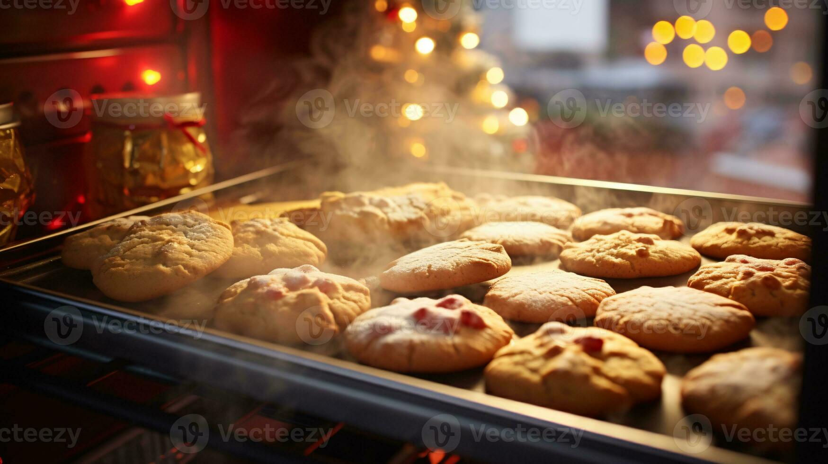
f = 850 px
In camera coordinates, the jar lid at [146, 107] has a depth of 22.9 inches.
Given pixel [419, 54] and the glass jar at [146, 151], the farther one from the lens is pixel [419, 54].
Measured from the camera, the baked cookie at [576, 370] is 14.8 inches away.
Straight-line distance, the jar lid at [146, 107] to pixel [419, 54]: 13.4 inches.
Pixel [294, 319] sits 16.8 inches from the camera.
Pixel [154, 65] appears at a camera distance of 26.1 inches.
